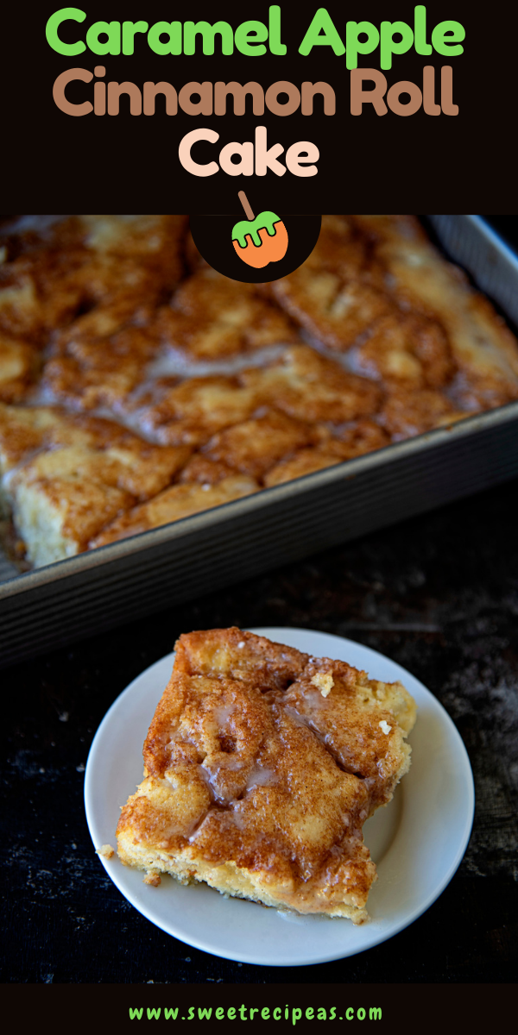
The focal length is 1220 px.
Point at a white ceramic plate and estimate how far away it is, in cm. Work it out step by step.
Location: (389, 833)
Edges: (91, 827), (470, 827)
Size in pixels = 470 - 91 = 379 px
True size ≈ 15.9 cm
Depth = focal length × true size / size in pixels = 1220 × 15.9 / 379 = 51.2 cm
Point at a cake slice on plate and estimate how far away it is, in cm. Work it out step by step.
Location: (266, 773)
Edges: (183, 881), (349, 666)
Size in pixels = √((349 - 183)² + (881 - 666)²) = 272 px
True size ≈ 11.3 cm
Depth = focal length × true size / size in pixels = 1220 × 11.3 / 272 = 50.7 cm
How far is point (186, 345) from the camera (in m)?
0.739
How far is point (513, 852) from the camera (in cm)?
54.6
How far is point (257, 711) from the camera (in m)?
0.525
